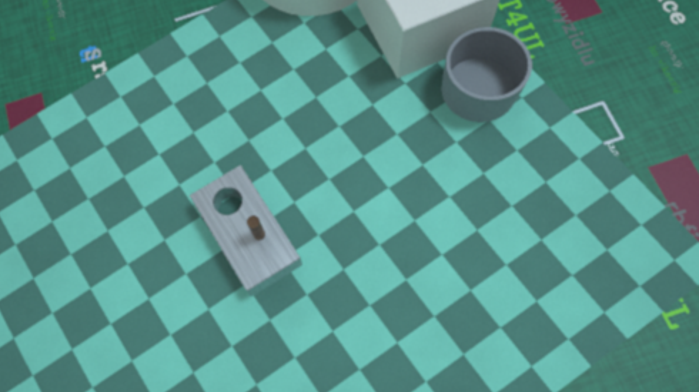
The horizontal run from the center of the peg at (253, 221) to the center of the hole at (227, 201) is 1.2 in.
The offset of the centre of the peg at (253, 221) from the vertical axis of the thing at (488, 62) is 6.9 in.
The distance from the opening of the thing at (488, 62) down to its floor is 1.1 in.
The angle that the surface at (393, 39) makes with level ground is 90 deg.
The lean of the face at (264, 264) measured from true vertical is 90 deg.
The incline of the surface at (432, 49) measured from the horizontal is 90 deg.
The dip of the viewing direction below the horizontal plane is 69 deg.
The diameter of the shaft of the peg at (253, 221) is 0.3 in.
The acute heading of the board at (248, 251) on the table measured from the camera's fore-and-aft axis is 32 deg.
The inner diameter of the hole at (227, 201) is 0.7 in.
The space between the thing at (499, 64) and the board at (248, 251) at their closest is 5.4 in.
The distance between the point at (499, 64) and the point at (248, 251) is 8.3 in.
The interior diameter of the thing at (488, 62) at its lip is 1.9 in.
